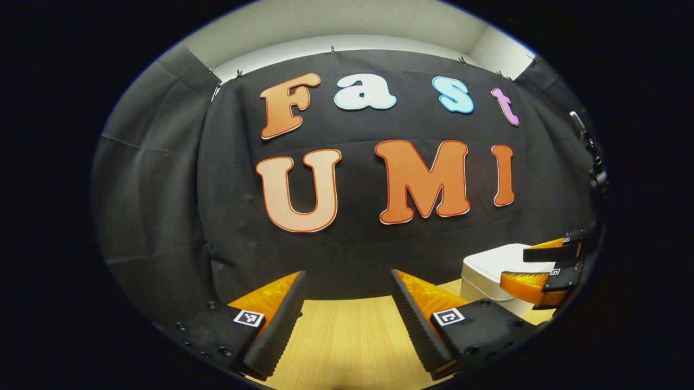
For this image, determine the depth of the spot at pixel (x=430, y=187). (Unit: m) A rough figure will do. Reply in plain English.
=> The depth of the spot at pixel (x=430, y=187) is 0.58m.
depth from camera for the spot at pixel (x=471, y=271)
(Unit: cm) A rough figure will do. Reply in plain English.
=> From the viewpoint of this photo, the spot at pixel (x=471, y=271) is 29cm away.
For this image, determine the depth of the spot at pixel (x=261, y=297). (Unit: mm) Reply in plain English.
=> The spot at pixel (x=261, y=297) lies at roughly 88mm from the camera.
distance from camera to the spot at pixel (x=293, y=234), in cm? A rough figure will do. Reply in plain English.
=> From the lens, the spot at pixel (x=293, y=234) is about 58cm away.
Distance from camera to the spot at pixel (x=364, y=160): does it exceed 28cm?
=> yes
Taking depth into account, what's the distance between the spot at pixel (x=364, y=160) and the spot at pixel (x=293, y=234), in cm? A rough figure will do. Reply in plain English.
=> In the real scene, the spot at pixel (x=364, y=160) and the spot at pixel (x=293, y=234) are separated by 38cm, point to point.
